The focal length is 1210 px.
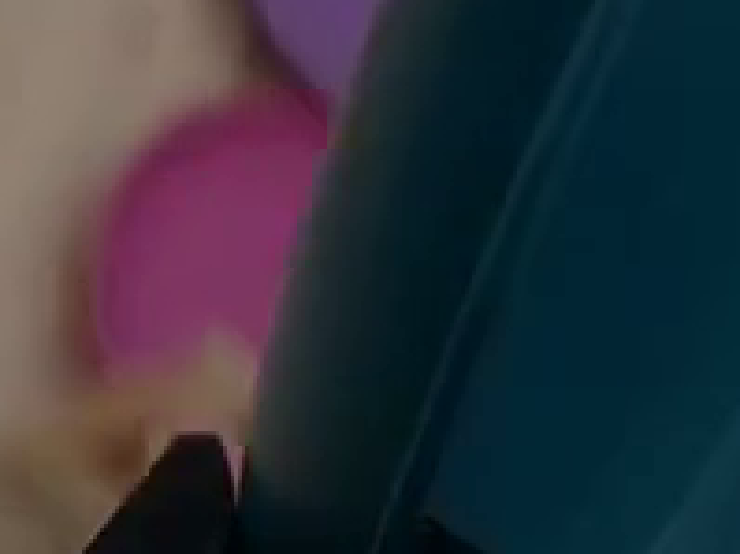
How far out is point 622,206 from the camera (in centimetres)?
15.6

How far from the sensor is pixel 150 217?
1.661 ft

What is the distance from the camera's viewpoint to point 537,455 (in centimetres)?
15.3

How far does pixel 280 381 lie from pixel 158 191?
43.6 cm

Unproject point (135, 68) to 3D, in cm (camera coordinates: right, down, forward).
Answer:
(-10.7, -9.4, 53.7)

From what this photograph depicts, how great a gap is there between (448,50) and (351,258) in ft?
0.046

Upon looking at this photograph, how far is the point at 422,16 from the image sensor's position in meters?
0.076

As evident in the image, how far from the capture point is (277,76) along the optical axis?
58.7 centimetres

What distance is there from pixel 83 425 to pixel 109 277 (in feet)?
0.381

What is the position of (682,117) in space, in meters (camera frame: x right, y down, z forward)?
(0.038, -0.020, 0.159)

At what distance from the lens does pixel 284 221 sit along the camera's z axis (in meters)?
0.556

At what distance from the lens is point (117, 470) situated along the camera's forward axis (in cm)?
46.3

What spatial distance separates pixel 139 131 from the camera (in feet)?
1.736

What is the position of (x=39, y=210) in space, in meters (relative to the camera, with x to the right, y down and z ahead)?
(-0.138, -0.028, 0.487)

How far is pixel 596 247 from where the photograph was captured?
15.4 centimetres

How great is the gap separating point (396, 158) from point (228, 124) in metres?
0.469

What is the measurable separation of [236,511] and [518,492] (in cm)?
6.9
